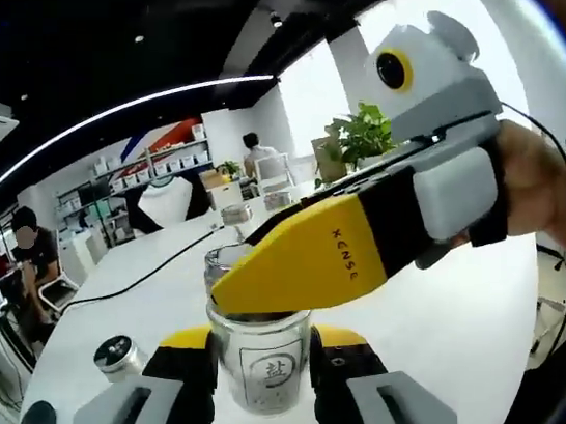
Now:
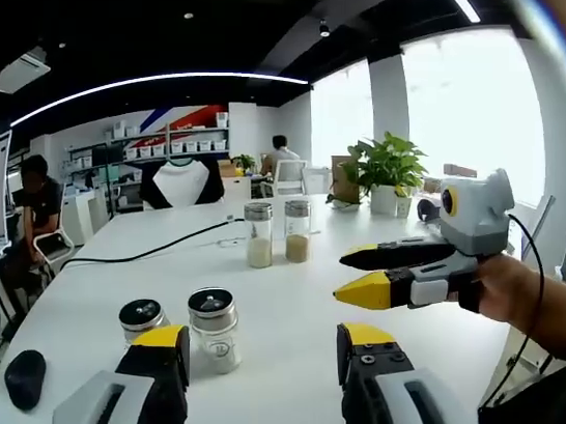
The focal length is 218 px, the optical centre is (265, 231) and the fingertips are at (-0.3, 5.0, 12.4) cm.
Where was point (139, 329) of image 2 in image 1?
[114, 369]
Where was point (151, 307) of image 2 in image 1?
[123, 344]
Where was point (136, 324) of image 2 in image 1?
[110, 365]
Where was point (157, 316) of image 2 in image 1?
[128, 352]
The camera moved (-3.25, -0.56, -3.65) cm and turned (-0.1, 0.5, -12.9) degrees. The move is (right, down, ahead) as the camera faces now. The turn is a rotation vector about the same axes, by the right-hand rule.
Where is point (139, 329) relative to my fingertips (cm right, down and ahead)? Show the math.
Same point in image 1: (114, 369)
Lens distortion: too large to triangulate
Depth by eye: about 14.8 cm
Right of the camera: about -10.6 cm
Down from the camera: about 8.2 cm
From the fingertips = (right, down, depth) - fingertips = (-10.6, 8.2, 14.8) - (-0.3, 5.0, 12.4) = (-10.3, 3.2, 2.4) cm
If I closed now, would that point be between the fingertips? no
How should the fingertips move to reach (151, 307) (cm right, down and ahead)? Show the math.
Same point in image 1: (123, 344)
Lens distortion: too large to triangulate
Depth by eye: about 17.0 cm
Right of the camera: about -10.3 cm
Down from the camera: about 6.9 cm
From the fingertips = (right, down, depth) - fingertips = (-10.3, 6.9, 17.0) - (-0.3, 5.0, 12.4) = (-10.0, 1.9, 4.6) cm
If I closed now, would that point be between the fingertips? no
